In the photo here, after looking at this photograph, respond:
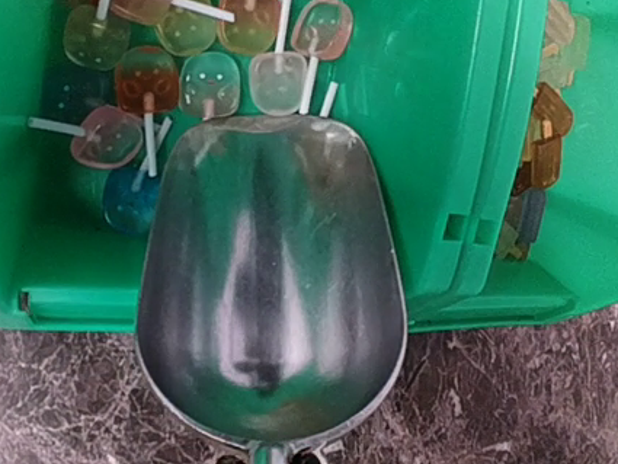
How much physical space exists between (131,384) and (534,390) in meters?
0.21

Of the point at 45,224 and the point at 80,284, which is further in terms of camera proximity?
the point at 45,224

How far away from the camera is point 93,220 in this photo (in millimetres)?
153

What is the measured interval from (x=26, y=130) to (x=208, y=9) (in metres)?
0.07

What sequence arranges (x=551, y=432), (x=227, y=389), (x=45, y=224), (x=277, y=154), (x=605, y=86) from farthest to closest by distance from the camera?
(x=551, y=432) → (x=605, y=86) → (x=45, y=224) → (x=277, y=154) → (x=227, y=389)

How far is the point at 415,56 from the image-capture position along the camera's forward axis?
12.7 cm

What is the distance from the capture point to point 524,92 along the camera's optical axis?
11.0 cm

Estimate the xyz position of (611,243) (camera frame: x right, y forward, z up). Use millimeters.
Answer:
(132, 191, -5)

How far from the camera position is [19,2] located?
0.09 metres

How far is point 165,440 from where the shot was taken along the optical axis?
0.570ft

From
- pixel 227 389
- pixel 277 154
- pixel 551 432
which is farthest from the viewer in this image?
pixel 551 432

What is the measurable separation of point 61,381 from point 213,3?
0.14 metres

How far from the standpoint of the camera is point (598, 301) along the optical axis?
0.634ft

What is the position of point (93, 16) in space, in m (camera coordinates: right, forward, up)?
(-0.063, 0.128, 0.064)

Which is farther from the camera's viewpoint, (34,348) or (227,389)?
(34,348)

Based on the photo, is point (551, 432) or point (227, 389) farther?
point (551, 432)

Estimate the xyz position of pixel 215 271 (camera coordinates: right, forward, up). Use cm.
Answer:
(-1.9, 10.1, -0.8)

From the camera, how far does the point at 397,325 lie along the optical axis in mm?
102

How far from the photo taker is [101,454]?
164mm

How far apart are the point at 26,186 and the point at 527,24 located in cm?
14.0

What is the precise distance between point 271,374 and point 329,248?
3.2cm

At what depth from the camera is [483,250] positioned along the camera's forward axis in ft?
0.41

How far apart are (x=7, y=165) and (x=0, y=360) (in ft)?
0.28
